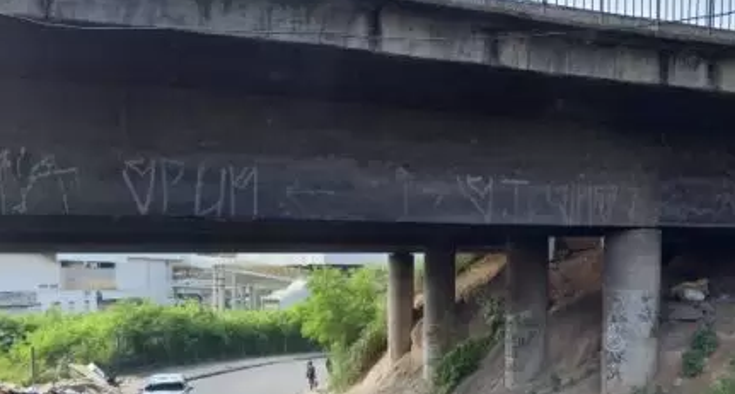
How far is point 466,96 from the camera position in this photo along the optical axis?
13.2 m

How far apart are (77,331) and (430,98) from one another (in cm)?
4215

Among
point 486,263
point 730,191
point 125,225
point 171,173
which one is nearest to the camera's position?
point 171,173

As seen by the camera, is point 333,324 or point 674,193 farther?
point 333,324

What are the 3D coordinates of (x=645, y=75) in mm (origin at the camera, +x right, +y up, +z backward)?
(4383, 1921, -13654)

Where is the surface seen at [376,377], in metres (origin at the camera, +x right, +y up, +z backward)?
(0.30, -6.78, -32.26)

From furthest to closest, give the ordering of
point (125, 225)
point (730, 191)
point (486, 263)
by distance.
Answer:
1. point (486, 263)
2. point (730, 191)
3. point (125, 225)

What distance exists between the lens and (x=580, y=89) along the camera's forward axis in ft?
45.5

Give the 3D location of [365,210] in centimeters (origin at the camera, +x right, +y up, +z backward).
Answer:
(-3, -19, -1233)

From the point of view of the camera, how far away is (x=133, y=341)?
5344 centimetres

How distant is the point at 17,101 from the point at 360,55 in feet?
14.4

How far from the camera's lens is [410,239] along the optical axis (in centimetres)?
2507

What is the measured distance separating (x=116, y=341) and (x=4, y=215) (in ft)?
146

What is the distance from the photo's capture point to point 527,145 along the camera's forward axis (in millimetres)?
13936

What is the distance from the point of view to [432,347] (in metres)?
26.7

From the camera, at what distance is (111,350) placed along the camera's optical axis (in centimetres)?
5168

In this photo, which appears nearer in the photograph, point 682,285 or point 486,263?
point 682,285

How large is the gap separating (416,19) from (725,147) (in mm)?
7736

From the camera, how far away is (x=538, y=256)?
2034 cm

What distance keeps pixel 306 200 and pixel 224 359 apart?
51422mm

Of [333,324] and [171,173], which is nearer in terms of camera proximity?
[171,173]

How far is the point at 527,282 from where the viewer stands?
20477 mm

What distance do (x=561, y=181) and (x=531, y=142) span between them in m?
0.90
